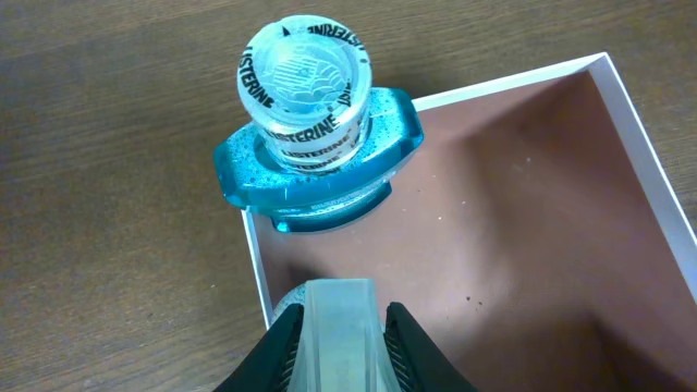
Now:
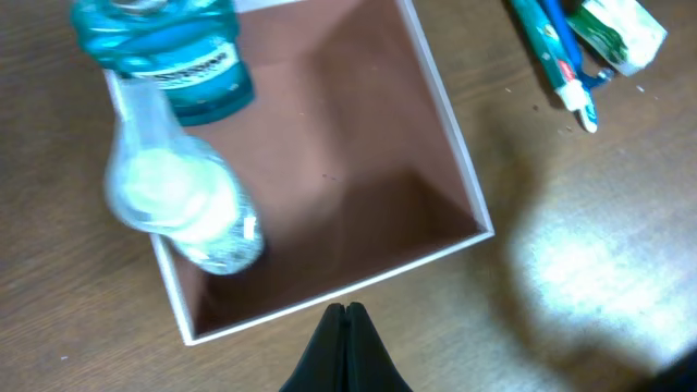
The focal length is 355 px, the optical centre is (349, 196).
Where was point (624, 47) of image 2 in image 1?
out of view
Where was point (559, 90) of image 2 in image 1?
out of view
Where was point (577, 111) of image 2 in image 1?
out of view
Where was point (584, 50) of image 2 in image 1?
out of view
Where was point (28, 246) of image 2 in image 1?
[118, 340]
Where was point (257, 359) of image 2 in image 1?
out of view
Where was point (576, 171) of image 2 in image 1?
out of view
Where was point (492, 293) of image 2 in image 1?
out of view
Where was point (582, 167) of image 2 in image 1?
out of view
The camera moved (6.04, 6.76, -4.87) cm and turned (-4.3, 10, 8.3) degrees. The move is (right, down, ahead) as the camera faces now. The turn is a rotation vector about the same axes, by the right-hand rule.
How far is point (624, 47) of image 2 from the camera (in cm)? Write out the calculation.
Match in image 1: out of view, so can't triangulate
Depth ≈ 33.7 cm
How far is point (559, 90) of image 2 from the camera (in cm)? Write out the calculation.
Match in image 1: out of view, so can't triangulate
Depth ≈ 33.8 cm
